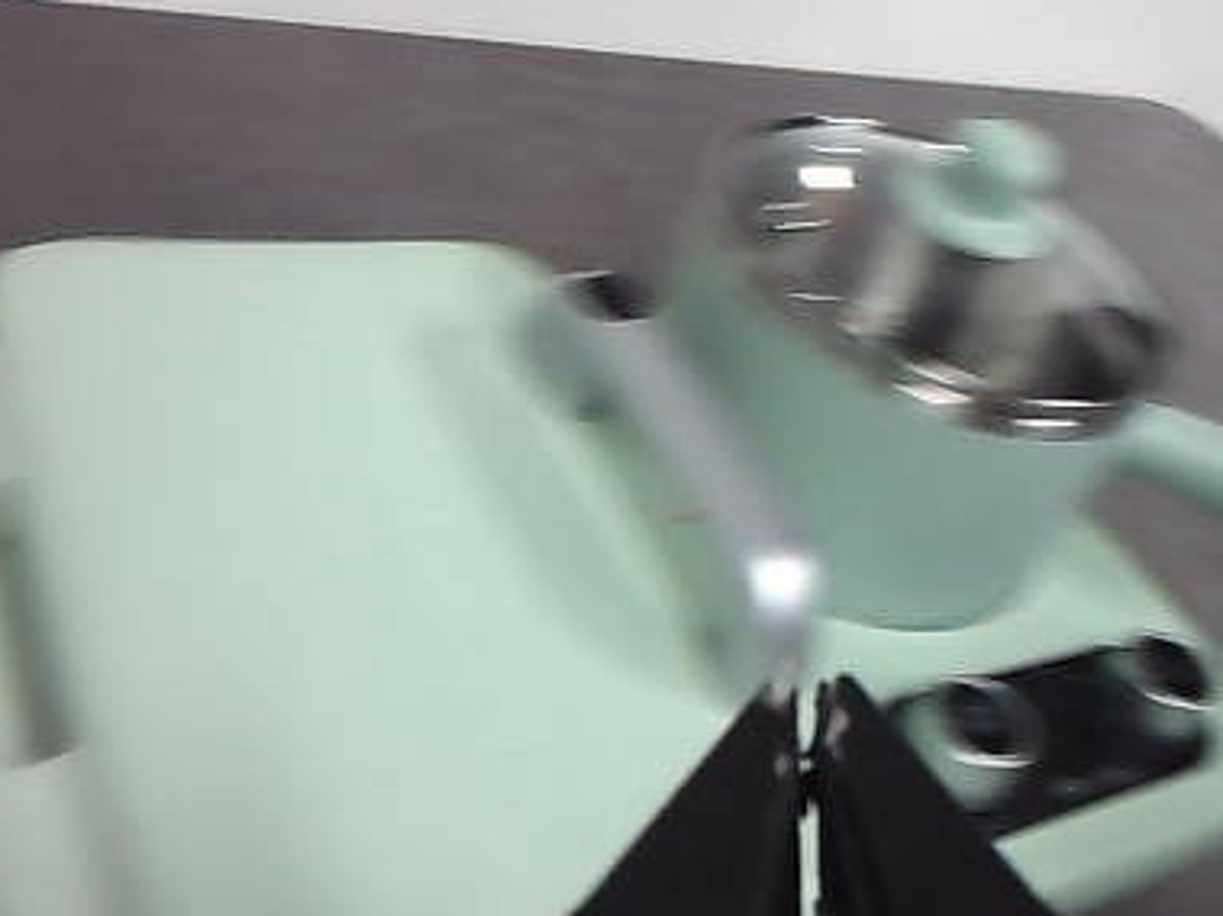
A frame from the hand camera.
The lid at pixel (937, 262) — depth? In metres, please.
Around 0.441 m
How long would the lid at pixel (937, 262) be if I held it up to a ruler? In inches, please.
Around 5.8 in
